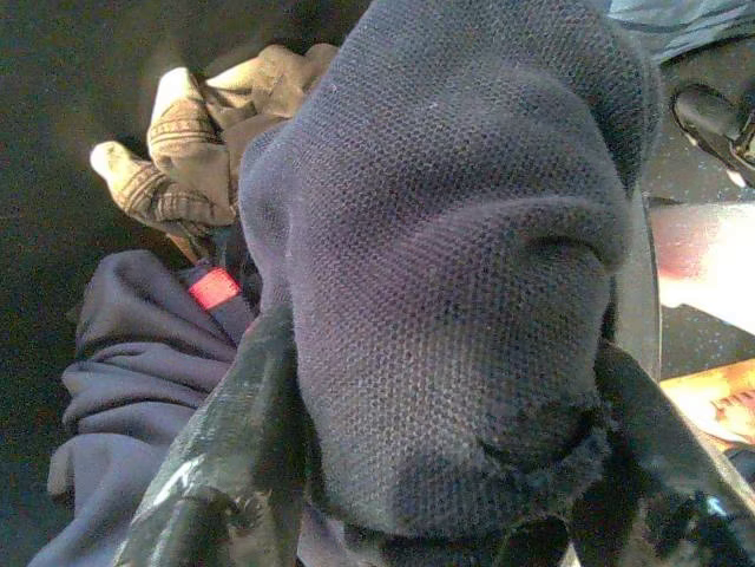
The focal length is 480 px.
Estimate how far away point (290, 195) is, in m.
0.08
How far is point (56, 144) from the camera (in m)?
0.24
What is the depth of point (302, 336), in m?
0.07
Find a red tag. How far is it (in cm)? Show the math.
Position in the image: (216, 288)
Endpoints: (198, 303), (230, 277)
Apparent size = sqrt((230 - 198)^2 + (303 - 277)^2) = 41 px
Real size: about 1.9 cm
Distance = focal length * real size / apparent size = 480 * 1.9 / 41 = 22.2 cm
